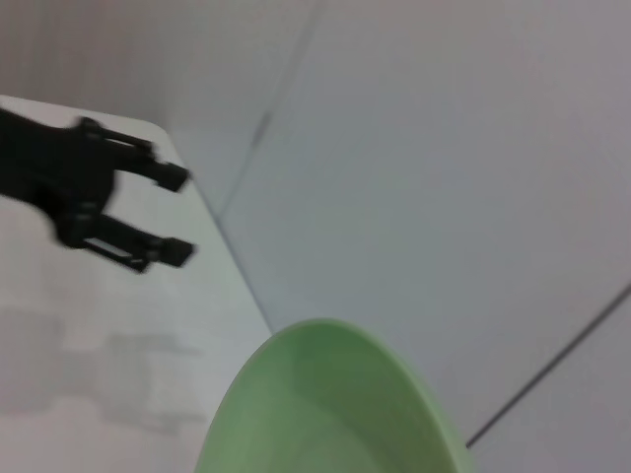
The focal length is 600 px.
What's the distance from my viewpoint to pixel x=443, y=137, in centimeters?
About 47.8 cm
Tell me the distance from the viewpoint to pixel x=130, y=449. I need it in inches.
About 18.5 in
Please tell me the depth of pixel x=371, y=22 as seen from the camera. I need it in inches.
About 21.4 in
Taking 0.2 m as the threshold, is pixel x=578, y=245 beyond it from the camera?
Yes
